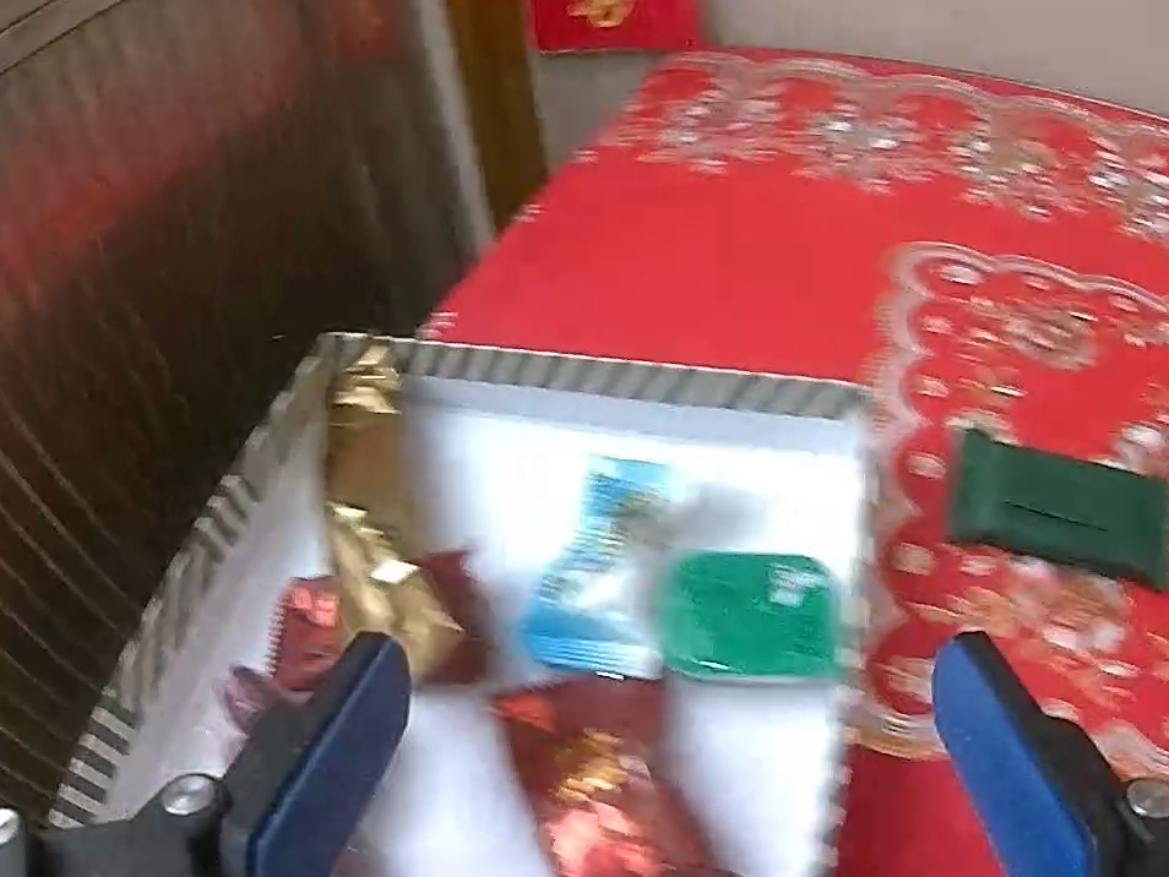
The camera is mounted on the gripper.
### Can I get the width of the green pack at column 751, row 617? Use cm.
5.5 cm

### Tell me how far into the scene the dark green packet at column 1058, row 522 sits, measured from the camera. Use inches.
9.7 in

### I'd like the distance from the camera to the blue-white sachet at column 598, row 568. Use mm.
226 mm

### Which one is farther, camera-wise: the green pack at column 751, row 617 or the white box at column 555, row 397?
the white box

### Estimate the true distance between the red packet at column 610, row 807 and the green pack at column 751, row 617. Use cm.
7.1 cm

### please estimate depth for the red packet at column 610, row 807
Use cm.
18.1 cm

